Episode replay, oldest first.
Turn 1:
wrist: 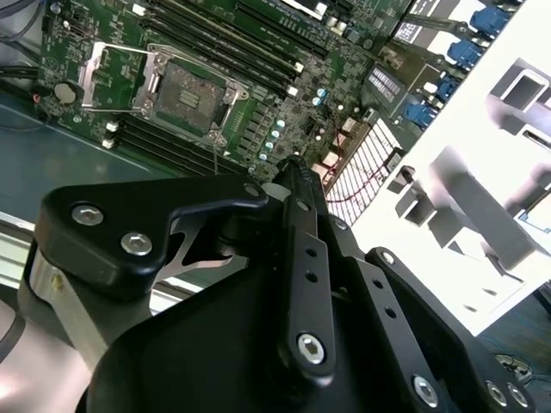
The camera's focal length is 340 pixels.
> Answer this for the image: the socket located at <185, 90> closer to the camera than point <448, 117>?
no
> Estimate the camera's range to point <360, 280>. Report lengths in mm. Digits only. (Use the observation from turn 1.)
94
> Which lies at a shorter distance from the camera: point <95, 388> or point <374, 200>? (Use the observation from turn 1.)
point <95, 388>
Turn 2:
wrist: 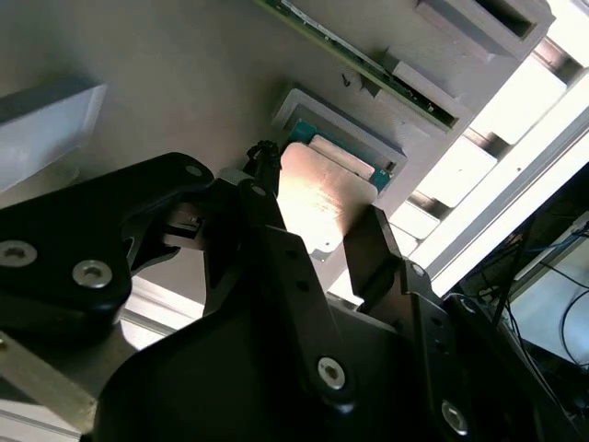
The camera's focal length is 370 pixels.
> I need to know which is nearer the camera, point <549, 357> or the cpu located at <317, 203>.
cpu located at <317, 203>
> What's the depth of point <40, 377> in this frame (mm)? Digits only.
61
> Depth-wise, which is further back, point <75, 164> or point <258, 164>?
point <75, 164>
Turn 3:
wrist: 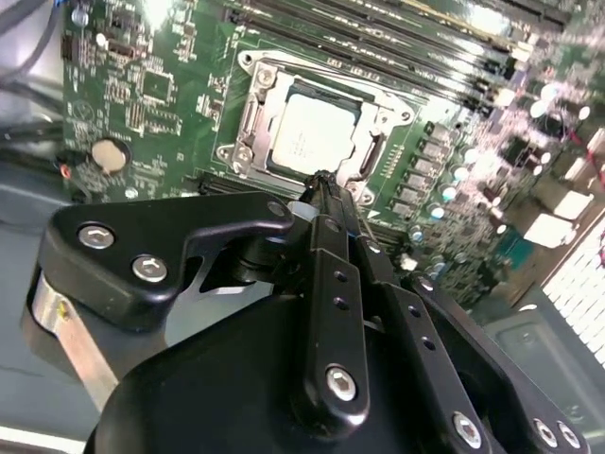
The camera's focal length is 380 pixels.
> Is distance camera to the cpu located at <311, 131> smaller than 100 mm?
no
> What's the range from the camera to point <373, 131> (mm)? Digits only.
220
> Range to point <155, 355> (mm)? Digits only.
64
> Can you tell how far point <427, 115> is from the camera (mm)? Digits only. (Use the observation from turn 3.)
217
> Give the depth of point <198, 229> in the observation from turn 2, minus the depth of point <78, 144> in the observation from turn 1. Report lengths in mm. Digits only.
-240
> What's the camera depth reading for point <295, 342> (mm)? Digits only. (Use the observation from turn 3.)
77
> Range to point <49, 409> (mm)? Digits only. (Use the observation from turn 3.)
138
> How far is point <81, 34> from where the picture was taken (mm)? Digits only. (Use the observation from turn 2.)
142
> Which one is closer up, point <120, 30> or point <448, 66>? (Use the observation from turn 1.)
point <448, 66>
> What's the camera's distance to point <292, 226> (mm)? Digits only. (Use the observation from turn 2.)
158
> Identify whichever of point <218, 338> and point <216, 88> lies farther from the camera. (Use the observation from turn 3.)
point <216, 88>
